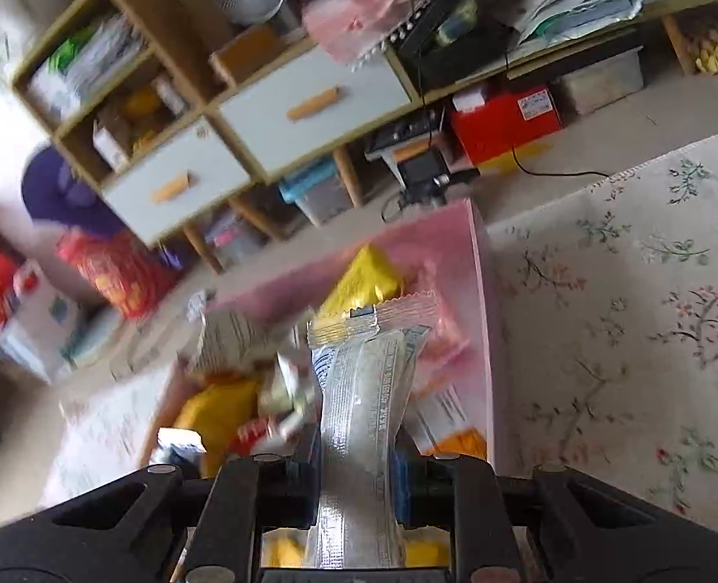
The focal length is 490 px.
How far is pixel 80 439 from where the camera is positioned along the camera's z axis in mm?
456

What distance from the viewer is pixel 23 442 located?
1360 mm

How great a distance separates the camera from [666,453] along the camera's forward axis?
0.176 metres

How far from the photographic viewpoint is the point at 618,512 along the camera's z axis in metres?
0.070

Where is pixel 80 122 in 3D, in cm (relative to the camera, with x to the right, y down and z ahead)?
(-68.6, -42.9, 101.3)

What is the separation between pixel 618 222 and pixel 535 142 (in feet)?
2.496

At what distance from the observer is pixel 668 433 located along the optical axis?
18.1 cm

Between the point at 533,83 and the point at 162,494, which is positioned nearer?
the point at 162,494

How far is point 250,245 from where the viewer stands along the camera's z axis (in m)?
1.235

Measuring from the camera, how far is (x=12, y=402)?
64.97 inches

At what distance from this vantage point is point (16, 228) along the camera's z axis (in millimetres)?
1447

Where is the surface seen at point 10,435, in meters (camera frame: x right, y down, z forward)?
(-1.343, 0.532, 1.459)

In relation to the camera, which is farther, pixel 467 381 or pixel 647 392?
pixel 467 381

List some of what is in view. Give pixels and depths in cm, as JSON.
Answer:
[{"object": "pink box", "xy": [482, 277], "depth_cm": 24.1}, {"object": "silver-white packet", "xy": [363, 414], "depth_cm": 12.4}]

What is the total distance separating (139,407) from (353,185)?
0.783 meters

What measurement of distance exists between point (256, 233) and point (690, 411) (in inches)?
44.99

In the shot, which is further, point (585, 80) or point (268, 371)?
point (585, 80)

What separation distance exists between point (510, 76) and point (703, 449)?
0.872m
